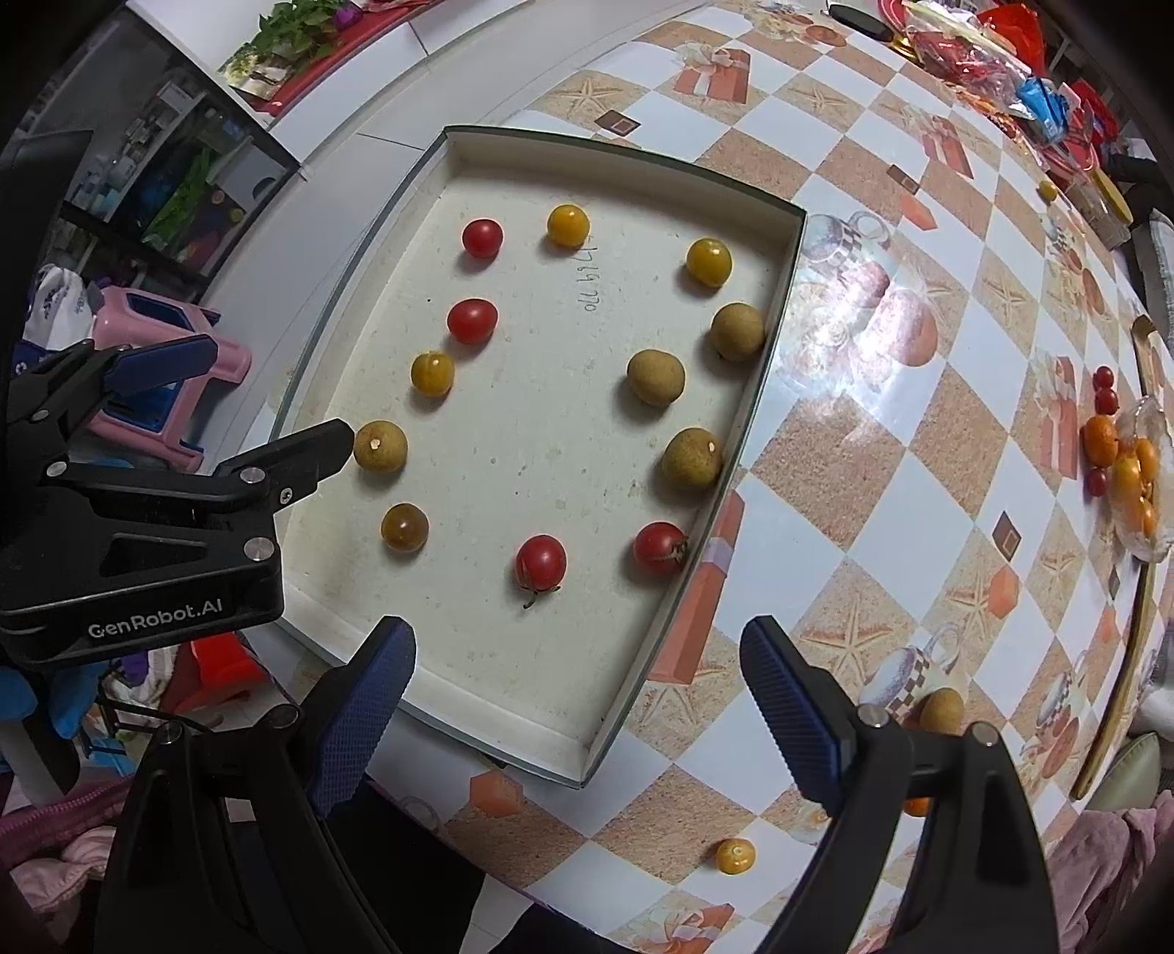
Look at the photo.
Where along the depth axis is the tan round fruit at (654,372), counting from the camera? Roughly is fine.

7 inches.

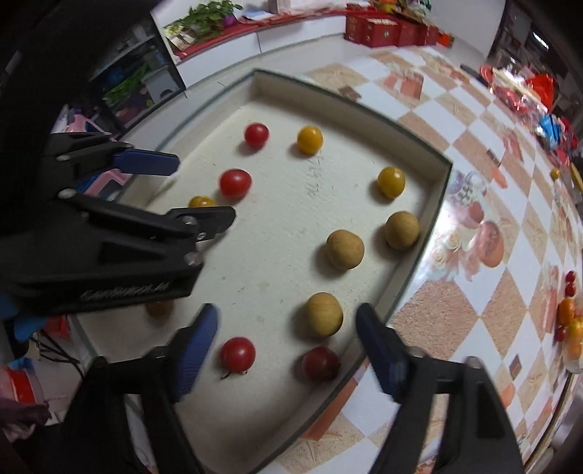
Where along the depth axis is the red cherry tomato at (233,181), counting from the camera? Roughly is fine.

6 inches.

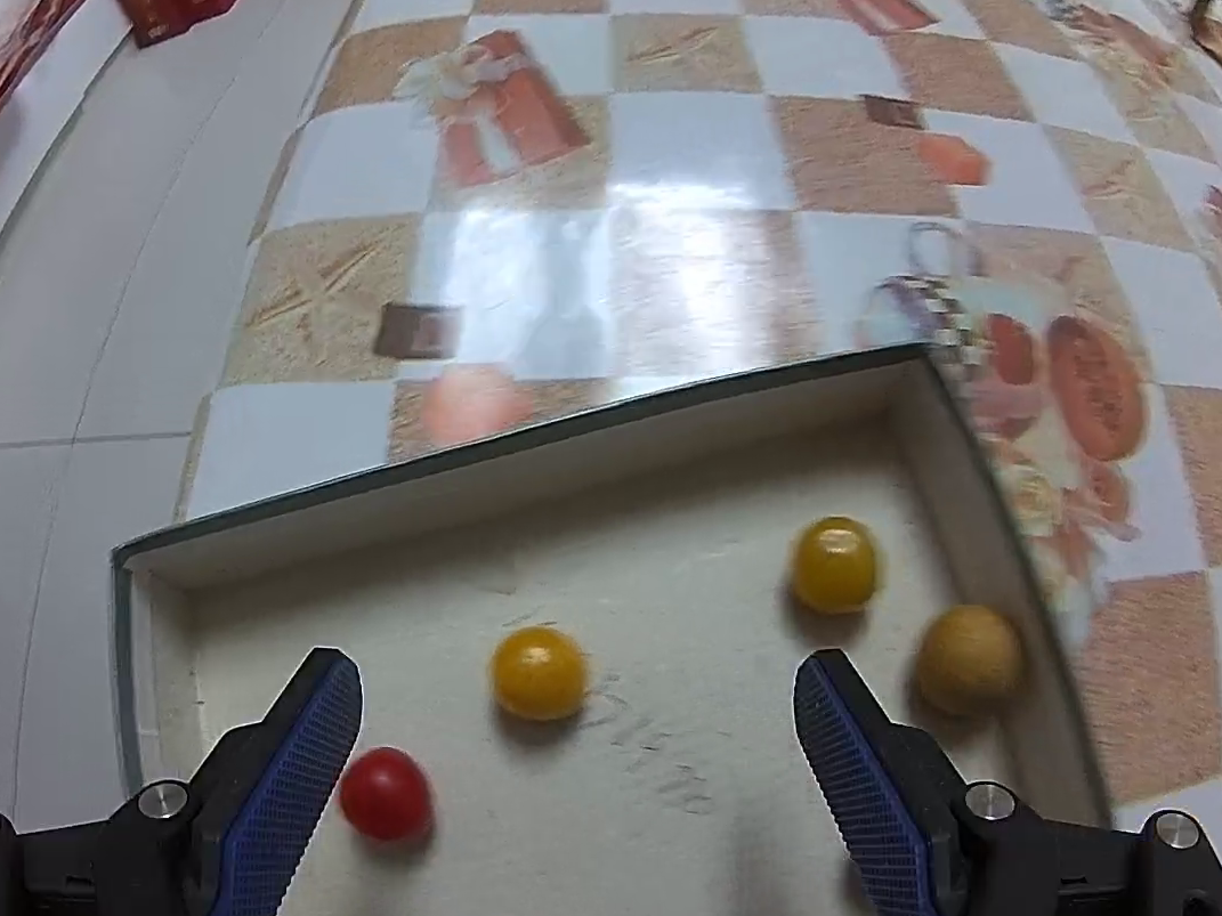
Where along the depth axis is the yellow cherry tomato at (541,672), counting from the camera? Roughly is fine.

6 inches.

